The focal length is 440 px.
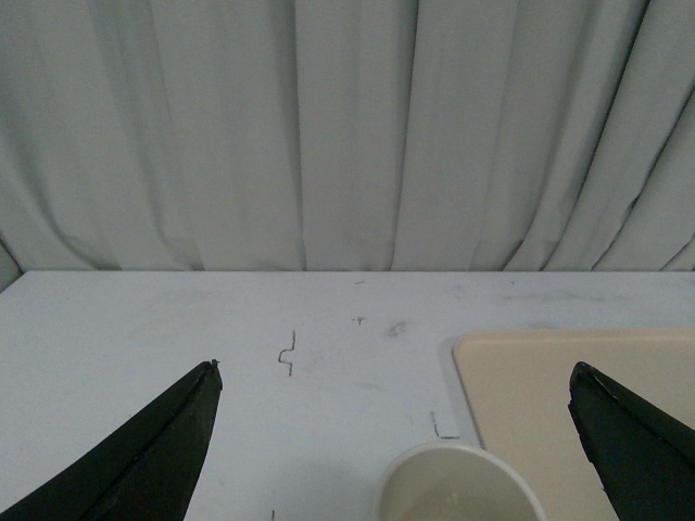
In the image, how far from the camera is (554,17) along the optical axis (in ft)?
1.36

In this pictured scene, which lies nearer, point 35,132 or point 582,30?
point 582,30

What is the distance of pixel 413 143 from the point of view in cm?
46.6

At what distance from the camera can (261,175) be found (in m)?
0.50

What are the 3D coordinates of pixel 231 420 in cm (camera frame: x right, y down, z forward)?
(-10.4, 14.0, 39.2)

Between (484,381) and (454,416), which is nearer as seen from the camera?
(454,416)

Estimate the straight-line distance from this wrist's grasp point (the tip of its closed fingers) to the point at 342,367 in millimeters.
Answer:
358

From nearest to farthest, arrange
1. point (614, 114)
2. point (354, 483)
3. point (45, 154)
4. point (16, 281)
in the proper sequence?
point (354, 483) → point (614, 114) → point (45, 154) → point (16, 281)

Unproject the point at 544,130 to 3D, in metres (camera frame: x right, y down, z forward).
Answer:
(0.219, -0.151, 0.478)

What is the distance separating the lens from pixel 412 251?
0.57 m

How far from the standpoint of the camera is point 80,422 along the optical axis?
38.9 cm

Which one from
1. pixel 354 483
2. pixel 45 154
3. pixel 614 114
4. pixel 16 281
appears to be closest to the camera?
pixel 354 483

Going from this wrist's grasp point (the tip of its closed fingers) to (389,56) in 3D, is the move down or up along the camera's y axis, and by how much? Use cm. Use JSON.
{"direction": "up", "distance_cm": 22.5}

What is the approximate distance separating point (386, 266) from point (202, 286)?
247 mm

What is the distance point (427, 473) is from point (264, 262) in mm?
372

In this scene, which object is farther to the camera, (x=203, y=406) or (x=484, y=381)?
(x=484, y=381)

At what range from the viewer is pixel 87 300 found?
551mm

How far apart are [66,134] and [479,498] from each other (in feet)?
1.75

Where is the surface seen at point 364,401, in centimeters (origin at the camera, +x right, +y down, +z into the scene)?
(1.6, 12.8, 41.2)

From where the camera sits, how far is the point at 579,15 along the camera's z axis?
41.3 centimetres

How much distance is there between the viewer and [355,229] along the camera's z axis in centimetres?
54.3

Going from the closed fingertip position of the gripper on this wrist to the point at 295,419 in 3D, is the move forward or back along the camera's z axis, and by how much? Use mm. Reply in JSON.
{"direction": "forward", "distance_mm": 292}

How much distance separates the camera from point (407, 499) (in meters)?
0.28

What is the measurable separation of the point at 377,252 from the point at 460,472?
0.33 metres

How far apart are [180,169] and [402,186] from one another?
0.26m

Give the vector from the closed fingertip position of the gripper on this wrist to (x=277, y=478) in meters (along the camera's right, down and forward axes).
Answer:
(-0.064, 0.147, 0.243)

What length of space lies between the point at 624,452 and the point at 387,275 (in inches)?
20.47
